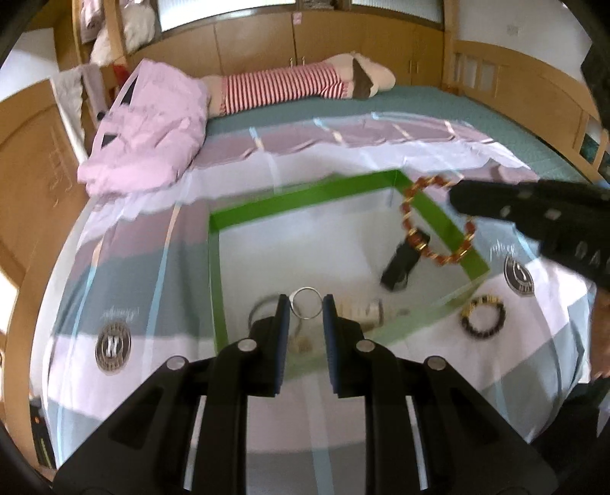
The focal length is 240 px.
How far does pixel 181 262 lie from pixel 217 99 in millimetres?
752

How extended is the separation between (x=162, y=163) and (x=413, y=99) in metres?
1.066

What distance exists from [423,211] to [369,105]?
69.7 cm

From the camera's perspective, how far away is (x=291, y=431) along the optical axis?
0.169 m

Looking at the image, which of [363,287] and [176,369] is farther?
[363,287]

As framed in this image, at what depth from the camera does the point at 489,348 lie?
0.629 feet

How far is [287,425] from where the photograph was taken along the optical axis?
174mm

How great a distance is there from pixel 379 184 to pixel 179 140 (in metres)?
0.511

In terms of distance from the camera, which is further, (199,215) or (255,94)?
(255,94)

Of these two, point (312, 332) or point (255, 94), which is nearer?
point (312, 332)

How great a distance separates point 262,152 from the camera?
20.21 inches

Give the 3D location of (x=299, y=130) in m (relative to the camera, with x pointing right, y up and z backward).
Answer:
(-0.015, 0.310, -0.598)

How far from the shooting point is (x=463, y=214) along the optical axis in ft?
0.371

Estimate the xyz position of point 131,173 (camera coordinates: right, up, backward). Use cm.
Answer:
(-39.7, 15.7, -41.2)

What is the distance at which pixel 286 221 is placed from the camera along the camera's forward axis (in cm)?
32.5

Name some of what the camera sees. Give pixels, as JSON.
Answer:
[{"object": "bracelet", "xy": [439, 221]}, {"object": "thin silver ring", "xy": [305, 303]}]

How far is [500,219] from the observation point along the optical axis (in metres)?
0.090

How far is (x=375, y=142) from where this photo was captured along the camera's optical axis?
52.9 centimetres
